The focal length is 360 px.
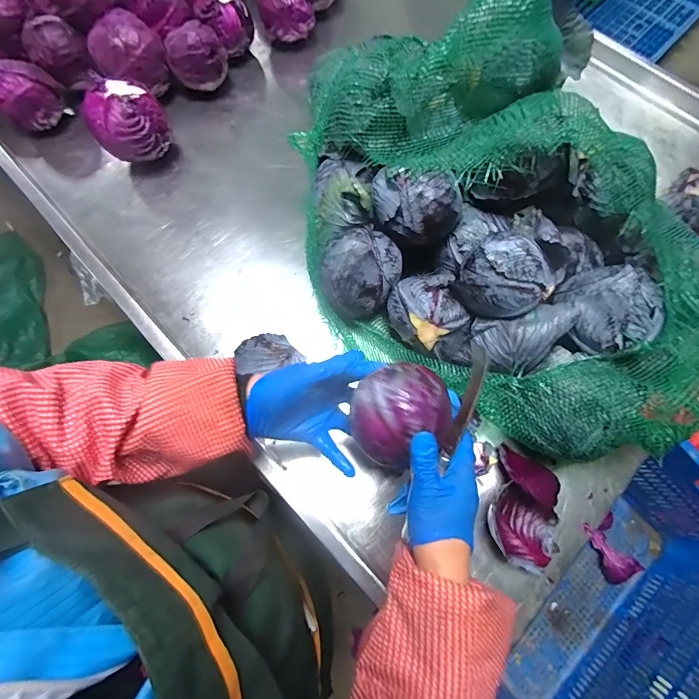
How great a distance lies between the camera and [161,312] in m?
0.576

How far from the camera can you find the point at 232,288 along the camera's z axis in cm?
59.4

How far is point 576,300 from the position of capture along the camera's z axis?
17.13 inches

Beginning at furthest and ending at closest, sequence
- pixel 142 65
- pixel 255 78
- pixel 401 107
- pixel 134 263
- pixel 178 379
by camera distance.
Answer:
pixel 255 78 → pixel 142 65 → pixel 134 263 → pixel 401 107 → pixel 178 379

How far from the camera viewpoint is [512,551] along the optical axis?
0.453 metres

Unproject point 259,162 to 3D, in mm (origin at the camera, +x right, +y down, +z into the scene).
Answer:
(-169, -352, 674)

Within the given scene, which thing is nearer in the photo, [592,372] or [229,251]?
[592,372]

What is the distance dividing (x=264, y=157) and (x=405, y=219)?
0.369 metres

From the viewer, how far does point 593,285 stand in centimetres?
42.7

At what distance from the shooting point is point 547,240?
0.434m

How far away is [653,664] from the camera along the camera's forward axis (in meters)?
0.675

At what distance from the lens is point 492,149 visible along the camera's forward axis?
43.9 centimetres

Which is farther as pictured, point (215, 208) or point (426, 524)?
point (215, 208)

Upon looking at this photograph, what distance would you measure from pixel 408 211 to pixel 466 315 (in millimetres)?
156

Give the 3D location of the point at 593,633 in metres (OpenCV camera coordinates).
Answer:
(0.533, 0.620, 0.780)

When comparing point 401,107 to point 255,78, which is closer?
point 401,107

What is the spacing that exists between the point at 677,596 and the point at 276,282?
101.4cm

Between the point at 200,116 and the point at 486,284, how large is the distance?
695mm

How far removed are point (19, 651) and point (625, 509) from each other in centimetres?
108.8

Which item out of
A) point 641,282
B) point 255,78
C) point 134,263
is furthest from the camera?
point 255,78

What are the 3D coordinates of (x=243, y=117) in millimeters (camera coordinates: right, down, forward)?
(-217, -477, 735)

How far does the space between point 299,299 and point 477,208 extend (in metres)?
0.304

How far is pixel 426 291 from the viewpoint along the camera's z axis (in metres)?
0.476
